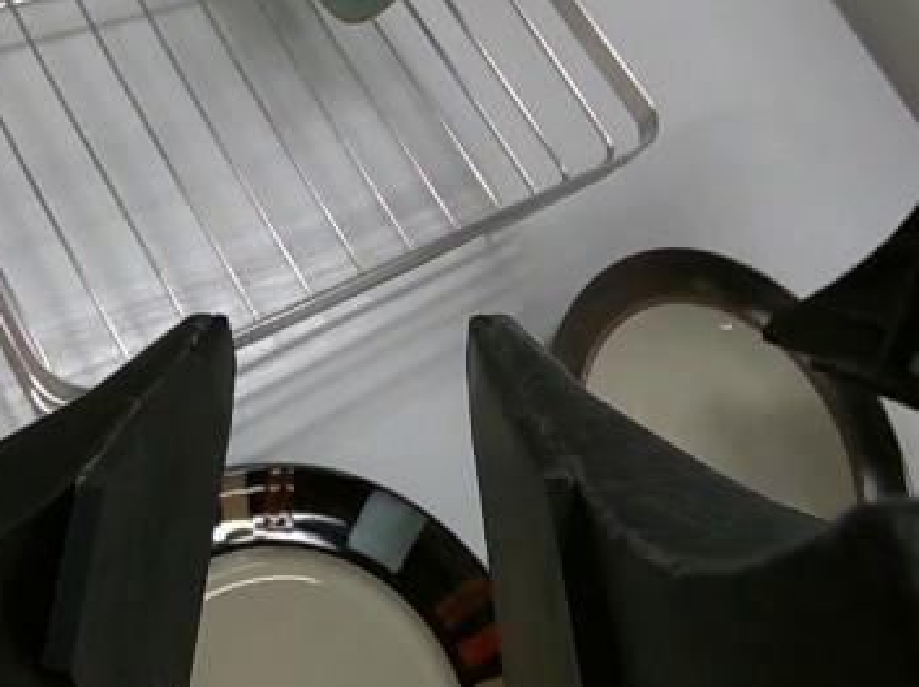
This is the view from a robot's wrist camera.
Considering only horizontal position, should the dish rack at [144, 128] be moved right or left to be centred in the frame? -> right
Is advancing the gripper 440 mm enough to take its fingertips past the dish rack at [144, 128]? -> yep
